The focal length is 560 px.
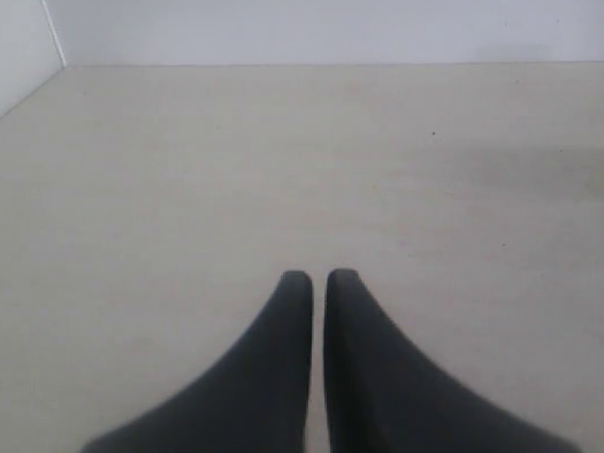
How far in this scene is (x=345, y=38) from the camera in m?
0.650

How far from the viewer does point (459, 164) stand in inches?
18.72

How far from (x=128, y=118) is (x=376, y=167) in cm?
28.2

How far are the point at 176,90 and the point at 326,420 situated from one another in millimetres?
465

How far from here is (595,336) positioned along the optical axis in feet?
1.061

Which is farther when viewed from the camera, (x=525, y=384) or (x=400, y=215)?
(x=400, y=215)

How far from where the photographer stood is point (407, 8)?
0.614 metres

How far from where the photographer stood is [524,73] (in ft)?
2.001

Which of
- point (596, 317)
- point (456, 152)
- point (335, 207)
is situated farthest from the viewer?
point (456, 152)

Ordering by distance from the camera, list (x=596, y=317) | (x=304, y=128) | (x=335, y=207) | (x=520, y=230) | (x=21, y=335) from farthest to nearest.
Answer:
(x=304, y=128) > (x=335, y=207) > (x=520, y=230) > (x=21, y=335) > (x=596, y=317)

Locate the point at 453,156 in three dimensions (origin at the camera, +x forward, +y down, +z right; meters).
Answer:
(0.486, -0.061, 0.132)

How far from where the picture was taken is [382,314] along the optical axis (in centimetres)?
9.4

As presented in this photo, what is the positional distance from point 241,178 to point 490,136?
0.755 ft

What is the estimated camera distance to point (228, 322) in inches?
14.11

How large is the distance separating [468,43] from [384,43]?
0.095 m

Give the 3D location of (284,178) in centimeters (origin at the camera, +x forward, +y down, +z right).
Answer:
(48.3, -4.1, -1.5)

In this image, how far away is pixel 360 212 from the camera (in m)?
0.435

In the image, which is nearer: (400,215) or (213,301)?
(213,301)

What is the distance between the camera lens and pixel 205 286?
1.265 feet

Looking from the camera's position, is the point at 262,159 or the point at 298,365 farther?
the point at 262,159

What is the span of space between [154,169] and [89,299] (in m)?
0.162

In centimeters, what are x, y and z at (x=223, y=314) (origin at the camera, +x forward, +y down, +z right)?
(36.4, 5.5, -4.9)

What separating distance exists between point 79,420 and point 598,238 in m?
0.342
